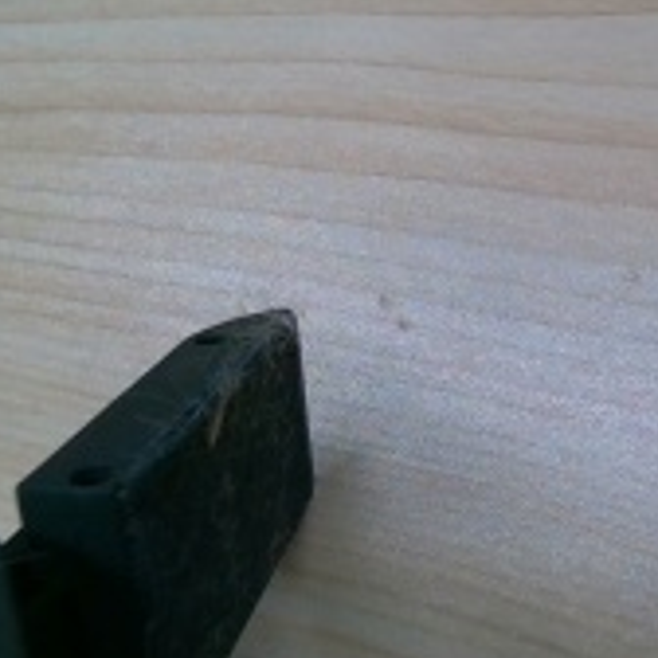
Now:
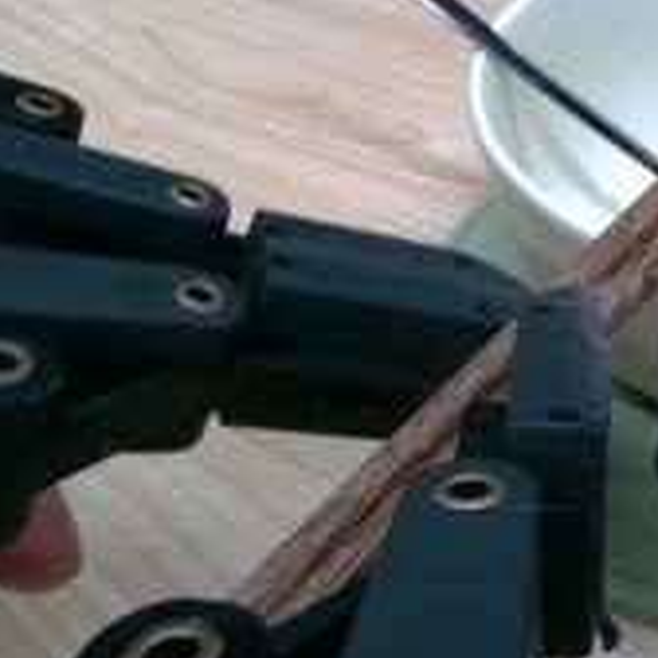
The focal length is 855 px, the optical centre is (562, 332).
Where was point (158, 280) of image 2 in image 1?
on the gripper
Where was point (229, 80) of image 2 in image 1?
out of view
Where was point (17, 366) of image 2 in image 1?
on the gripper
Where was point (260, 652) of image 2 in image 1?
on the gripper
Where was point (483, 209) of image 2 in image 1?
out of view
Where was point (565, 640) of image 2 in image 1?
on the gripper
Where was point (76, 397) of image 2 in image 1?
on the gripper
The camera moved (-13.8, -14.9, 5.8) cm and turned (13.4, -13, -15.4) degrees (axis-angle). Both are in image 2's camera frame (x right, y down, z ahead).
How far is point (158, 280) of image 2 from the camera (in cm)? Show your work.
Same point in image 1: it moves with the camera, so can't triangulate
Depth by eye ≈ 8.8 cm
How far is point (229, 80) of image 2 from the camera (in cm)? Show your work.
Same point in image 1: out of view, so can't triangulate
Depth by eye ≈ 29.6 cm
